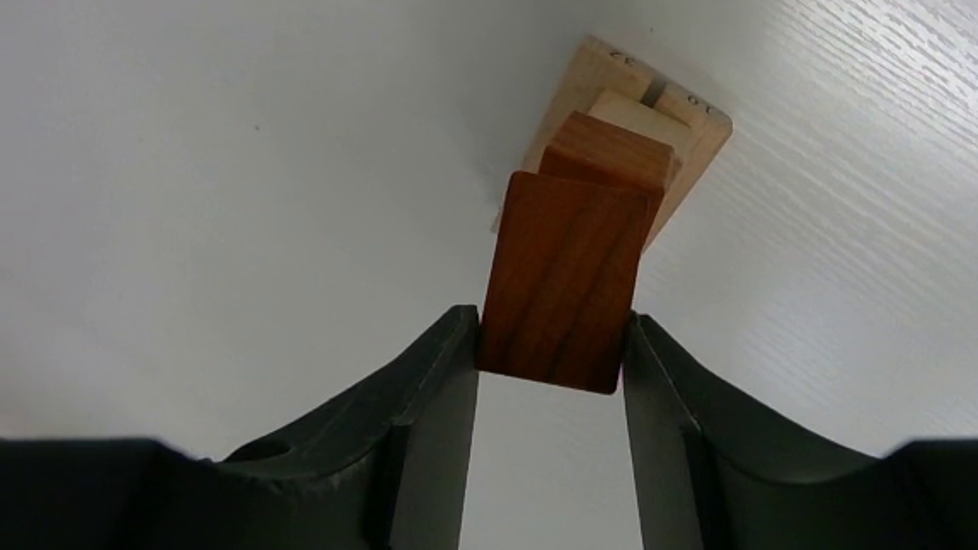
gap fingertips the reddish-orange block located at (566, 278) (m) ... 0.017
